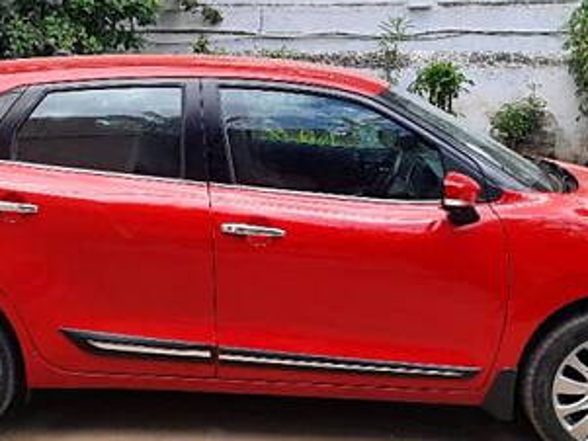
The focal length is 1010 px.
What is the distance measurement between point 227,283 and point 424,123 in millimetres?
1042

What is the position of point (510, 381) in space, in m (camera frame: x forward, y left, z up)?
(4.09, -0.86, -0.63)

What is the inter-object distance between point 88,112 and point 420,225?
1434mm

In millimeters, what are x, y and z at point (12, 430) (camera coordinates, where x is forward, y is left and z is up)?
(4400, 1211, -900)

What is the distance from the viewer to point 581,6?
966 centimetres

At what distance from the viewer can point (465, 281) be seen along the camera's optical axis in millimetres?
3983

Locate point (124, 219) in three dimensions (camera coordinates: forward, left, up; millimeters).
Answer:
(3972, 669, 5)

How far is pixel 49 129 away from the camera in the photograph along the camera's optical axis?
413cm

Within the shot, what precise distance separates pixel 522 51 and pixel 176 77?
659 centimetres

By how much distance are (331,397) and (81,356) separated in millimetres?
1029

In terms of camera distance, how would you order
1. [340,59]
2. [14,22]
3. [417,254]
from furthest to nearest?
[340,59] → [14,22] → [417,254]

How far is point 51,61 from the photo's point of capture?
4.38 metres

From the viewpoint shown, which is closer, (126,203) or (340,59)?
(126,203)

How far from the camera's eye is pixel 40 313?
4.05m

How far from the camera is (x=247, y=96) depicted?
13.6 feet

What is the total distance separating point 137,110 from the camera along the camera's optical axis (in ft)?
13.6

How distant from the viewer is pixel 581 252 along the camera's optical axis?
13.0ft

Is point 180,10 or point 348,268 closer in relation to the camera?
point 348,268

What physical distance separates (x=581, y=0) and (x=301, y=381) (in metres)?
7.01

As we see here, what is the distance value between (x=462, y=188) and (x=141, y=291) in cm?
132

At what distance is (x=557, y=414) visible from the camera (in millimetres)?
4080

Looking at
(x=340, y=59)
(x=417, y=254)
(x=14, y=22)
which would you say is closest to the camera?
(x=417, y=254)

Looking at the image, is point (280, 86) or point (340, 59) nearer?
point (280, 86)
